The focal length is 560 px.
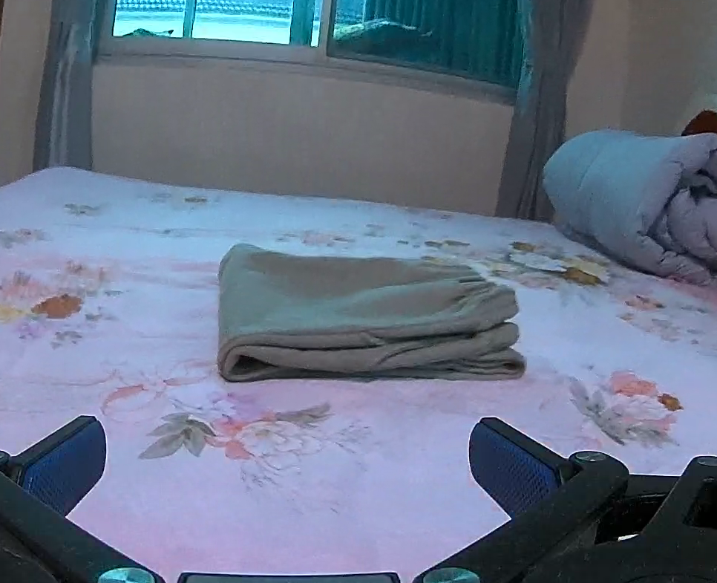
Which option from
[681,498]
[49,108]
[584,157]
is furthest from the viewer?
[49,108]

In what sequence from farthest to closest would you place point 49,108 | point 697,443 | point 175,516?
1. point 49,108
2. point 697,443
3. point 175,516

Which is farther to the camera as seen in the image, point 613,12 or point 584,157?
point 613,12

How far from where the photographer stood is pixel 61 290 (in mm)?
562

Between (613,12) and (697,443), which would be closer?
(697,443)

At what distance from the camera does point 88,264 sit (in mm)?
656

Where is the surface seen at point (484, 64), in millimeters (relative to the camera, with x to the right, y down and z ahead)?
(508, -876, 1994)

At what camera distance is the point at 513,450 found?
121 mm

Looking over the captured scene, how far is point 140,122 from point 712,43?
1.968 meters

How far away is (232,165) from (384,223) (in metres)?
0.862

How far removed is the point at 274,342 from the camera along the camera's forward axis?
17.31 inches

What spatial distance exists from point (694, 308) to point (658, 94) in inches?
48.66

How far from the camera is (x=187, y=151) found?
5.930 feet

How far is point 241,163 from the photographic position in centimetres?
184.5

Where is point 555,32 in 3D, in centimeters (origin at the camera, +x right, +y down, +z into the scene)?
(74.8, -94.0, 178.8)

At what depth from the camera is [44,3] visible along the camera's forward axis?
1552mm

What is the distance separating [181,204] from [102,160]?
2.779 ft

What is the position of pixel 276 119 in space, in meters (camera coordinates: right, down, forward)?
(-0.274, -0.592, 1.830)

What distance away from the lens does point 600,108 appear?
1.967 m

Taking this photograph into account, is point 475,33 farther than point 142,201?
Yes

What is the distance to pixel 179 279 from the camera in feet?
2.156

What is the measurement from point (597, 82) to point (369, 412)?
6.621ft

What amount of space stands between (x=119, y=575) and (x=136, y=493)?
9.36 inches
